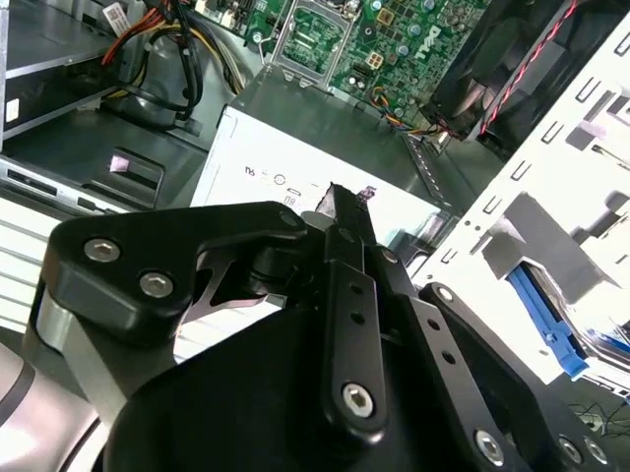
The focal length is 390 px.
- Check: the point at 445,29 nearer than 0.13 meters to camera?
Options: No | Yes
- No
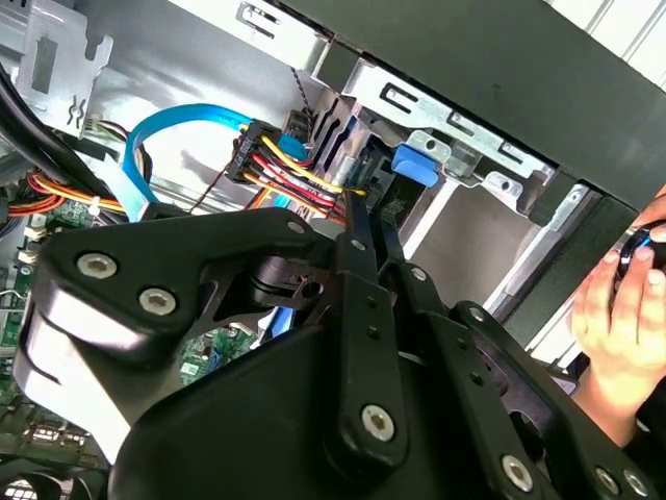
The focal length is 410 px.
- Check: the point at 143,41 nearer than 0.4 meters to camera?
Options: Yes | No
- Yes
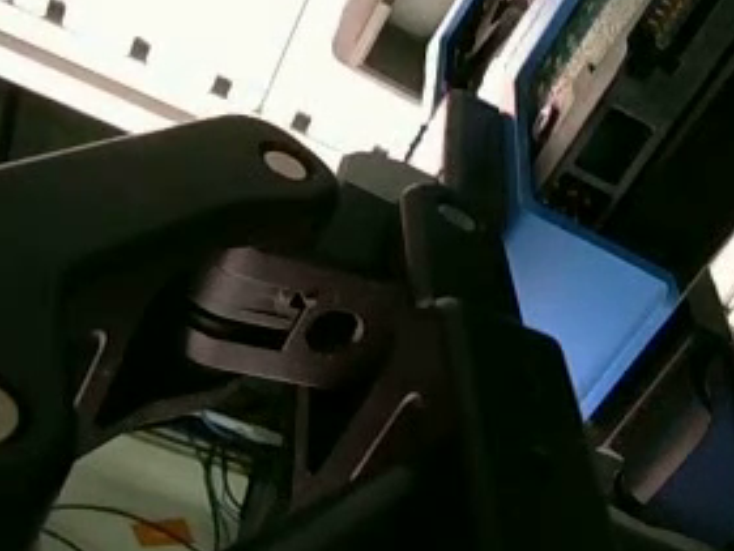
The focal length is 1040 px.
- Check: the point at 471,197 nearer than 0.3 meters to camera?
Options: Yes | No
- Yes
